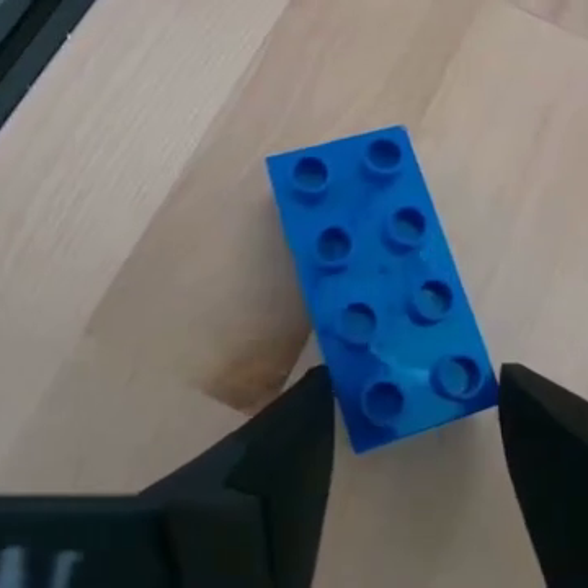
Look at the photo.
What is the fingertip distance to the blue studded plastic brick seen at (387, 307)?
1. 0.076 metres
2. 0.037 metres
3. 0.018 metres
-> 3. 0.018 metres
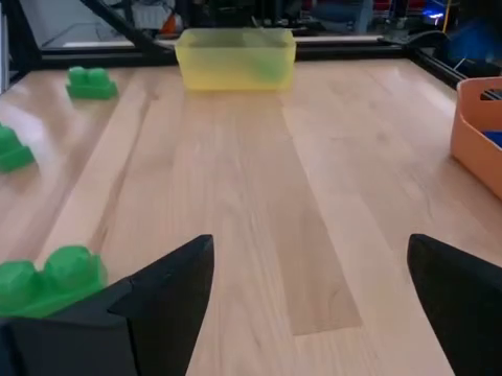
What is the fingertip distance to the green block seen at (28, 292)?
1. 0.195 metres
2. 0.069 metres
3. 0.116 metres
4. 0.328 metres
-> 1. 0.195 metres
